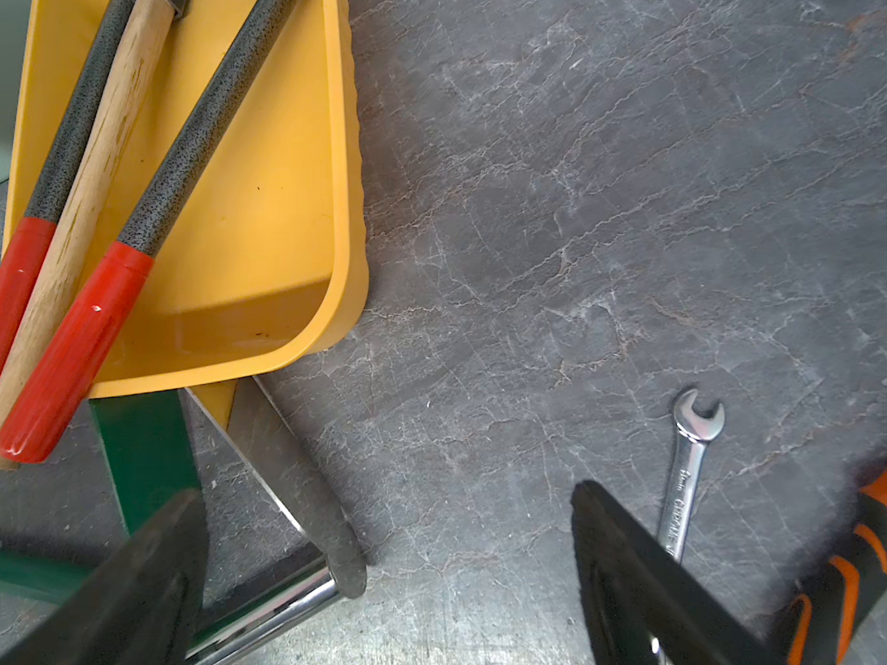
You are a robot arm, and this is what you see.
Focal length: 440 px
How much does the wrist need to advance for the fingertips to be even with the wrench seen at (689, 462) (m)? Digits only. 0.087
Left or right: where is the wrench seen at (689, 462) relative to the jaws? right
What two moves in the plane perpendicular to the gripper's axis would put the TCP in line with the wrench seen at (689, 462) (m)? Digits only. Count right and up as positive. 0.141, -0.076
